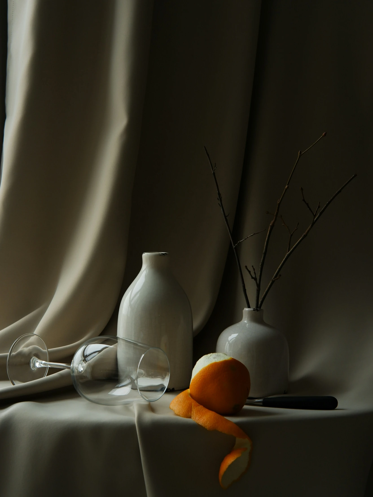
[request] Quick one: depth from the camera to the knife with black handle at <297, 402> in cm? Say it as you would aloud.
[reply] Eighty-eight centimetres
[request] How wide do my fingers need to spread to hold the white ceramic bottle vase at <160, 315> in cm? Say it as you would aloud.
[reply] Ten centimetres
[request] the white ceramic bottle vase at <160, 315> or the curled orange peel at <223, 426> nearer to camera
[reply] The curled orange peel
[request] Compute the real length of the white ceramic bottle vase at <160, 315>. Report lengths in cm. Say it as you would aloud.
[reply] Nineteen centimetres
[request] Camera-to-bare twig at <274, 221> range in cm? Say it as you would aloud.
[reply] Ninety-nine centimetres
